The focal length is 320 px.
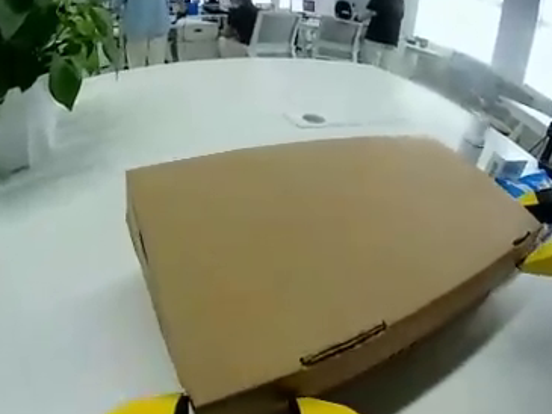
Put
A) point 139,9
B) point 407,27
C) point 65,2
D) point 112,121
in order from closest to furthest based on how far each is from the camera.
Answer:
point 65,2 < point 112,121 < point 139,9 < point 407,27

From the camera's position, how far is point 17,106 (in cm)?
29.9

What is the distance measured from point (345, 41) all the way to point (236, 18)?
116.3 cm

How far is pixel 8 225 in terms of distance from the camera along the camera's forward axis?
0.860 feet

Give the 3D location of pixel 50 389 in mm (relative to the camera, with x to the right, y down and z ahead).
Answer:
(-148, 117, 146)

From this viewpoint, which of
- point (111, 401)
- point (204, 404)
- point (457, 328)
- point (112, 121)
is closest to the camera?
point (204, 404)

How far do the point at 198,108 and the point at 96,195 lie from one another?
11.33 inches

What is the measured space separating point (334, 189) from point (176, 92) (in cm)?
54.6

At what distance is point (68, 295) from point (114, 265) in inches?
1.89

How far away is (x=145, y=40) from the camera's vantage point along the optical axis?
224.3cm

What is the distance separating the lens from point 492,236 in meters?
0.18

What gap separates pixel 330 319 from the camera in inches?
4.59

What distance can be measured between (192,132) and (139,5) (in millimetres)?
2334

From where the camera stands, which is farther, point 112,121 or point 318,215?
point 112,121

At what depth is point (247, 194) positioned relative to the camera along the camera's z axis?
6.86 inches

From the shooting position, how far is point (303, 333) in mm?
111

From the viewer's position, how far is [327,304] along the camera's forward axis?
0.12 metres

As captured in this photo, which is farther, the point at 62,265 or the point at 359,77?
the point at 359,77

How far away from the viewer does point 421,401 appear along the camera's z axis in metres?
0.17

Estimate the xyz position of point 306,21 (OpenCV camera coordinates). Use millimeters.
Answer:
(362, -1959, 2951)

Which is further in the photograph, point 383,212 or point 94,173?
point 94,173

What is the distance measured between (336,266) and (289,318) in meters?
0.04

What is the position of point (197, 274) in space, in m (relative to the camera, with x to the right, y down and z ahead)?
(-0.033, 0.028, 0.129)
